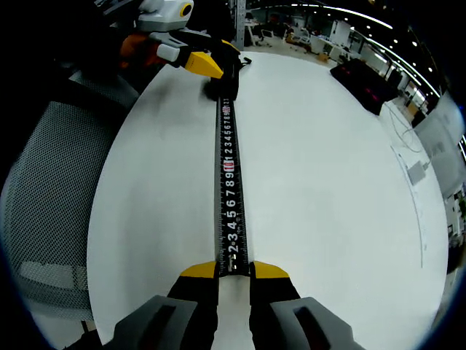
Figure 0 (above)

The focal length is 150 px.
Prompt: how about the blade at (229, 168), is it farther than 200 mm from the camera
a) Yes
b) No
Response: b) No

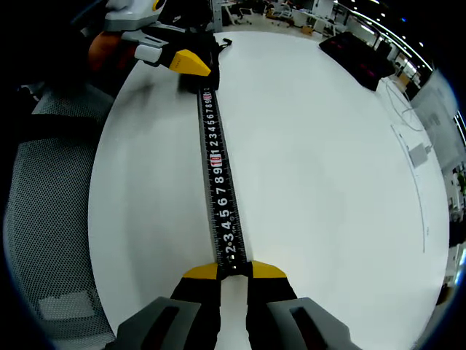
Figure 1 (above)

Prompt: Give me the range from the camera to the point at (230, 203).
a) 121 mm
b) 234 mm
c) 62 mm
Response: a) 121 mm

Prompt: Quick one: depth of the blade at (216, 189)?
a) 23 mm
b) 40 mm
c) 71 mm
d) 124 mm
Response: d) 124 mm

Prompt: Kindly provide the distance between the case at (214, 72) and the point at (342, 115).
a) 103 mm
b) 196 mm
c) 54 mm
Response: b) 196 mm

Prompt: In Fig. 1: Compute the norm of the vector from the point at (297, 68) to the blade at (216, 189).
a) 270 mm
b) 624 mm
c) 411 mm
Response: a) 270 mm

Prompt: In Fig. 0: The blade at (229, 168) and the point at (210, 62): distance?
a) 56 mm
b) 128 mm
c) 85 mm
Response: b) 128 mm

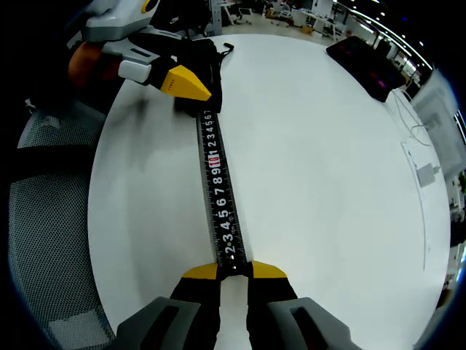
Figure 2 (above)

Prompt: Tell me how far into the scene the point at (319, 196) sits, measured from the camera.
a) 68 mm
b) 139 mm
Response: b) 139 mm

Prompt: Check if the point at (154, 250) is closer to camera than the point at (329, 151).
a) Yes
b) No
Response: a) Yes

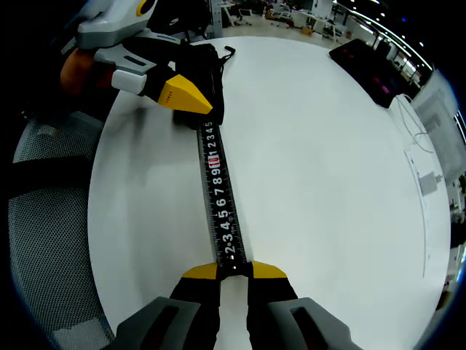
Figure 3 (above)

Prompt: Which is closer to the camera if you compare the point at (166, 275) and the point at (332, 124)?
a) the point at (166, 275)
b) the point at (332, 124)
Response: a) the point at (166, 275)

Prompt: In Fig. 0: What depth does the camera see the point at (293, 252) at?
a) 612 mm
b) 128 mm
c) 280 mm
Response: b) 128 mm

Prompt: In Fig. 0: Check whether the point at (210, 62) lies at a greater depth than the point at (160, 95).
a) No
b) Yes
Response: a) No

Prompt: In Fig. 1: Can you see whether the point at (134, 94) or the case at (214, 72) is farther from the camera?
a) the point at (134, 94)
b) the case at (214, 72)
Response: a) the point at (134, 94)

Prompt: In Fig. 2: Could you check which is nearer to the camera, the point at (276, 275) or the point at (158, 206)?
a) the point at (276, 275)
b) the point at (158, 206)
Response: a) the point at (276, 275)

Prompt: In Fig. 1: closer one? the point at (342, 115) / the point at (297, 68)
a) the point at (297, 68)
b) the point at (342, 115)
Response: b) the point at (342, 115)

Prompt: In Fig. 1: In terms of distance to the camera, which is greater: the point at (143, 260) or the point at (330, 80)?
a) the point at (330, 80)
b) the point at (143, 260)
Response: a) the point at (330, 80)

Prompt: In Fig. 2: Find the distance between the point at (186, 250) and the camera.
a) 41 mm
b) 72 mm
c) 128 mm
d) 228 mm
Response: c) 128 mm

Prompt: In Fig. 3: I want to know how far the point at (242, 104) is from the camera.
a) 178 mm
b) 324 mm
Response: a) 178 mm

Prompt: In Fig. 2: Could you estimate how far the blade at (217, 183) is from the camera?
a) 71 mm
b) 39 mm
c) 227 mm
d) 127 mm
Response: d) 127 mm

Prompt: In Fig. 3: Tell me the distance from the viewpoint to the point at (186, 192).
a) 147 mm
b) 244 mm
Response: a) 147 mm

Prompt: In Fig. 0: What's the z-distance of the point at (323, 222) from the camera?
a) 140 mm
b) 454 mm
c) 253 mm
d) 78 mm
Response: a) 140 mm

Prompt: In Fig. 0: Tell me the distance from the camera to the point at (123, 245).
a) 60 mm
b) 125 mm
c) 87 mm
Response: b) 125 mm

